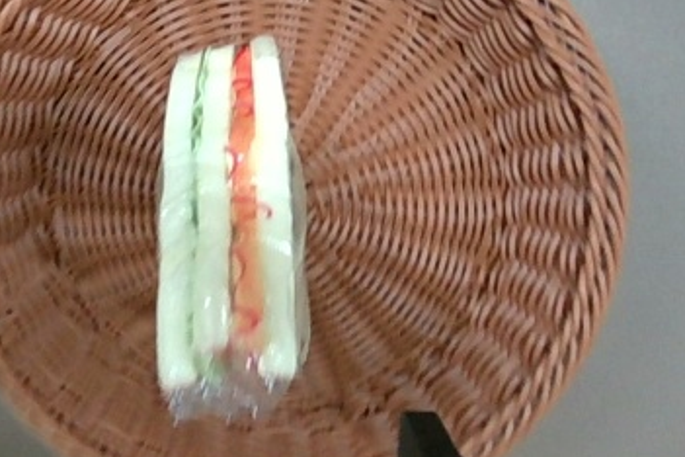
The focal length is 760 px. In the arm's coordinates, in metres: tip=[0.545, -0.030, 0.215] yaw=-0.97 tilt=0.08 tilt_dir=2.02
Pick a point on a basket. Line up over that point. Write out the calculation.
Basket: at (455, 112)
Spot straight below the gripper: (222, 290)
Offset right in the picture: about 0.098 m
Offset up in the picture: about 0.053 m
Picture right, in the arm's axes = (cos(yaw), sin(yaw)) = (cos(-0.97), sin(-0.97)) = (0.565, -0.825)
Picture up, in the arm's axes = (-sin(yaw), cos(yaw)) = (0.825, 0.565)
Move = offset right * picture right + offset up * picture up = 0.098 * (0.565, -0.825) + 0.053 * (0.825, 0.565) = (0.099, -0.051) m
Goal = tip + move = (0.545, -0.030) + (0.099, -0.051) = (0.644, -0.081) m
Length of the move = sqrt(0.099^2 + (-0.051)^2) = 0.111 m
Already lined up (within 0.02 m)? 0.111 >= 0.02, so no
